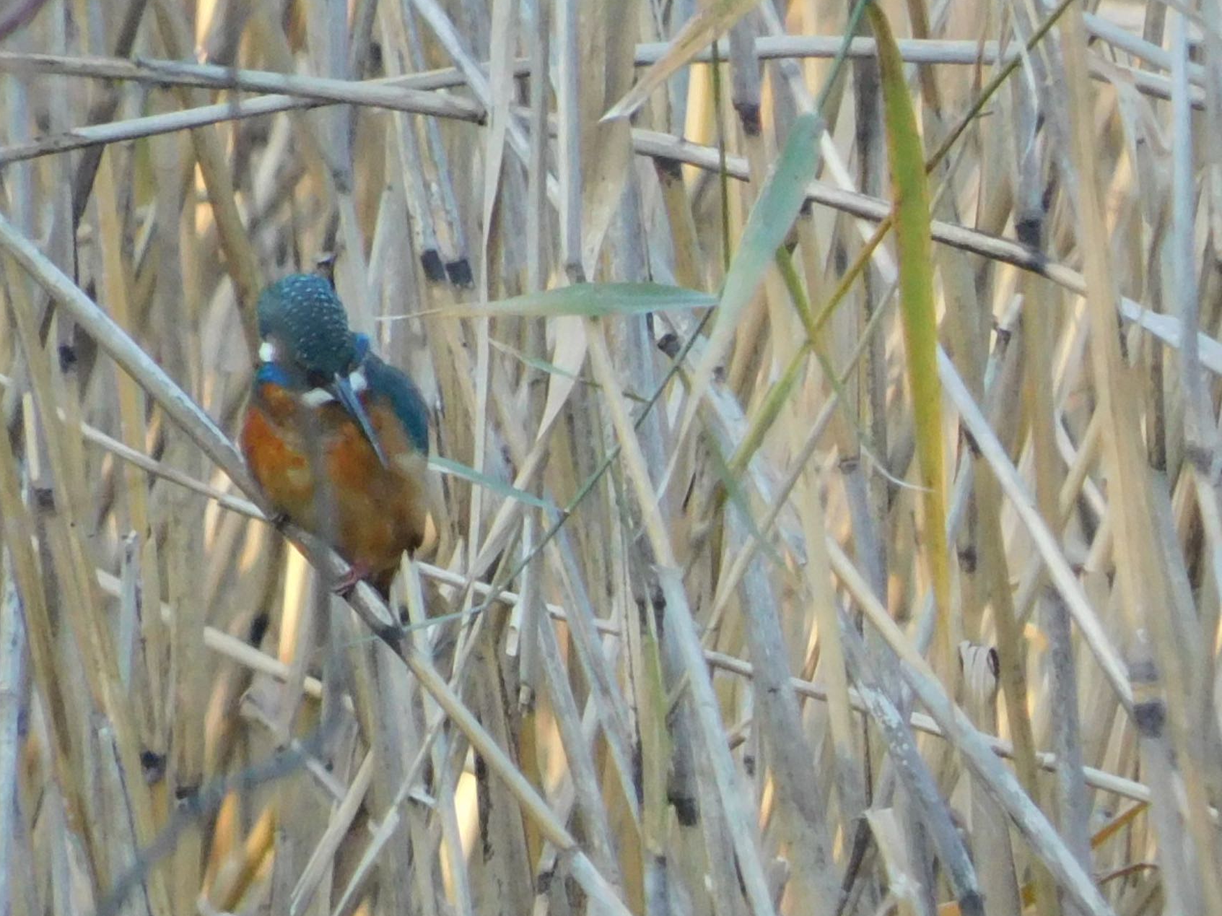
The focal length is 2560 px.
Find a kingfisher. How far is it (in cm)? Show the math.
Pixel: (335, 431)
Edge pixels: (282, 277), (388, 587)
Apparent span = √((388 - 282)² + (587 - 277)²) = 328 px
True span ≈ 13.4 cm
Depth = focal length × true span / apparent span = 2560 × 13.4 / 328 = 104.6 cm
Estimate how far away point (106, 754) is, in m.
0.993
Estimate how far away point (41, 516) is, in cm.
100.0
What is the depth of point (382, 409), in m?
1.065
